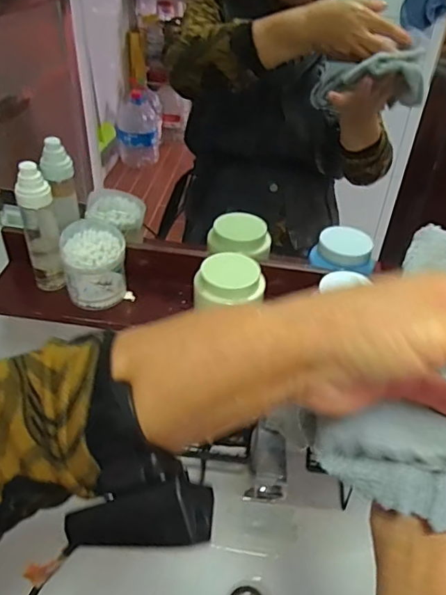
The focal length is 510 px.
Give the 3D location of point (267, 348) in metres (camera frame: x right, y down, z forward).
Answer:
(0.020, 0.023, 0.223)

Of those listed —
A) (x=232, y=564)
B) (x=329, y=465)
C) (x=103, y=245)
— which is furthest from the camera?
(x=232, y=564)

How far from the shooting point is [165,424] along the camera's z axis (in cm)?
23.7

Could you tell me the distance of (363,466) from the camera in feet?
0.974

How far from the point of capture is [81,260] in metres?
0.593

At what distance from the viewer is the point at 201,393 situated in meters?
0.231

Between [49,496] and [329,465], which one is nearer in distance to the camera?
[49,496]

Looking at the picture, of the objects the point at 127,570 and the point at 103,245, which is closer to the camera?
the point at 103,245

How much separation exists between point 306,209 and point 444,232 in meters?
0.806

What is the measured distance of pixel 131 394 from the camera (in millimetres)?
234

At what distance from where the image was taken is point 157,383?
0.234 m

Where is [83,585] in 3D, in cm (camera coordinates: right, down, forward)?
(-18.5, 38.6, 67.2)

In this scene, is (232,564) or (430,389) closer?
(430,389)

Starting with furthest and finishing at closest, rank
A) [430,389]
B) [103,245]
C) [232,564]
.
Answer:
[232,564] → [103,245] → [430,389]

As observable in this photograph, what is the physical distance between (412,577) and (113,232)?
0.481 meters

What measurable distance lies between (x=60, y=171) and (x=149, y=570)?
573mm

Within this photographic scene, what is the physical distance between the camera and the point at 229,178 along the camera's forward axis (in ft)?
3.615

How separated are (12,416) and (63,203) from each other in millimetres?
463

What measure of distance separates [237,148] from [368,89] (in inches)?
15.97

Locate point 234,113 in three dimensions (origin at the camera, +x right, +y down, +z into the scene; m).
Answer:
(0.026, -0.370, 1.063)

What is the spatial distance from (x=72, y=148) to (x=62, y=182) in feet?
6.215

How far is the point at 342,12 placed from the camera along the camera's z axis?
2.407ft

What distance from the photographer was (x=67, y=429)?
0.232 meters
